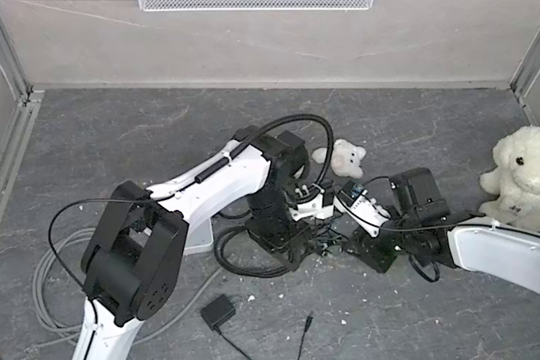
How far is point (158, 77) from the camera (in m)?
1.263
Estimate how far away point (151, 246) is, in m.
0.544
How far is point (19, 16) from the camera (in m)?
1.116
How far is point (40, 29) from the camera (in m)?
1.146
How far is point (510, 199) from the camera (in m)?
0.945
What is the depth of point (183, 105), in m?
1.195
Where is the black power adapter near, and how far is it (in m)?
(218, 310), 0.875 m
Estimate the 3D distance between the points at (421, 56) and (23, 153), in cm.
91.4
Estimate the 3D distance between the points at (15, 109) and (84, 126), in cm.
22.2
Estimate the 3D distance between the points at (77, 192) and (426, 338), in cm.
70.2
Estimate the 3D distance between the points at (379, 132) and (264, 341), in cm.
52.0
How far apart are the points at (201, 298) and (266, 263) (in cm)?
13.1
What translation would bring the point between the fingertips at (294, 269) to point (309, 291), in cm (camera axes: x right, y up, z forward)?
3.0, -4.9, 3.7
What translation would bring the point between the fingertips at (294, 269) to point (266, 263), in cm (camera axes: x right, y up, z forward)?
-4.6, -0.7, 6.8
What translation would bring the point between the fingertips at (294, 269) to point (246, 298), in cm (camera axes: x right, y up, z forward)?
-8.1, -5.8, 2.7
